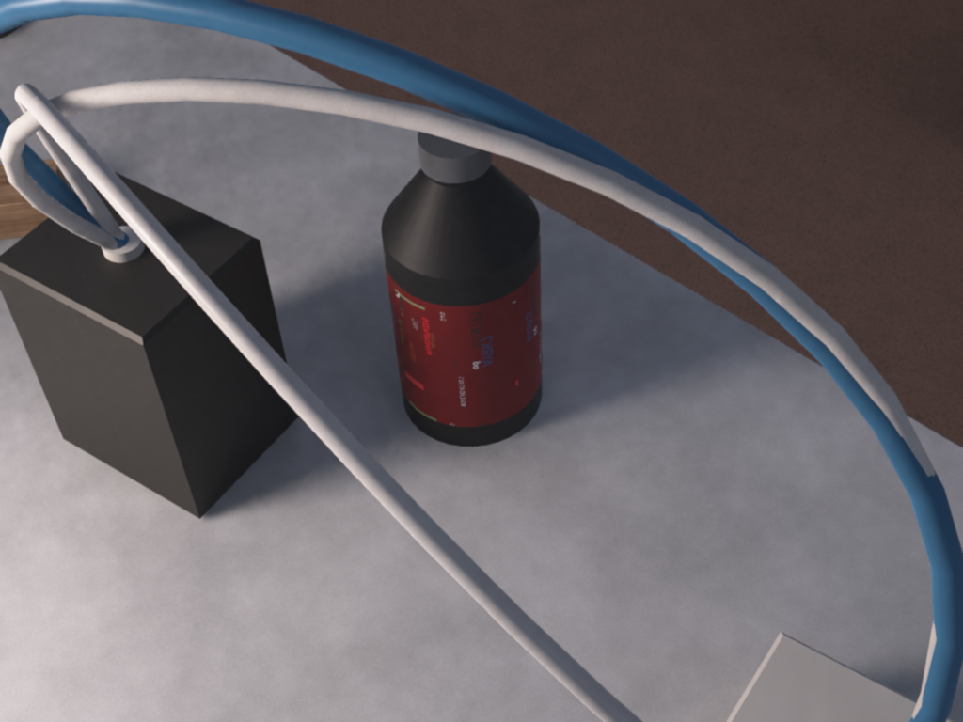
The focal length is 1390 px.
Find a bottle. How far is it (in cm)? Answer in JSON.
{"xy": [465, 296], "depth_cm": 58.8}
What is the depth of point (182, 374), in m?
0.583
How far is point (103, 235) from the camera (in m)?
0.571
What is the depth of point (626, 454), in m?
0.657
